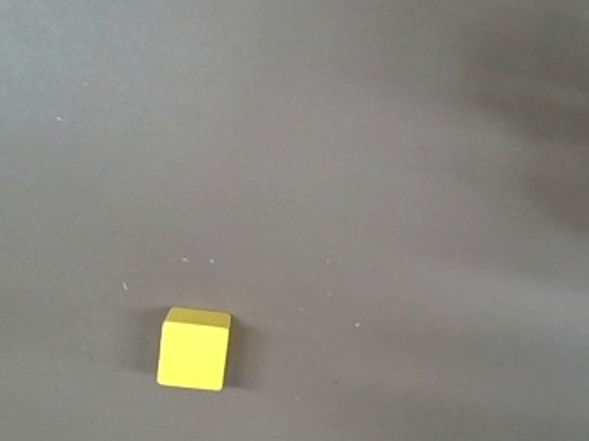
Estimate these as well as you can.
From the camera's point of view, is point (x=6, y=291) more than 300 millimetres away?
yes
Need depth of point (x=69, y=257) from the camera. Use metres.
0.548 metres
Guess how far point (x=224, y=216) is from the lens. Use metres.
0.546 metres
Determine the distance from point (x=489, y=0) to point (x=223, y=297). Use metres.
0.324 metres
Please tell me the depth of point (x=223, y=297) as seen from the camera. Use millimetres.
552 millimetres
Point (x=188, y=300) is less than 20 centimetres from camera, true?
no
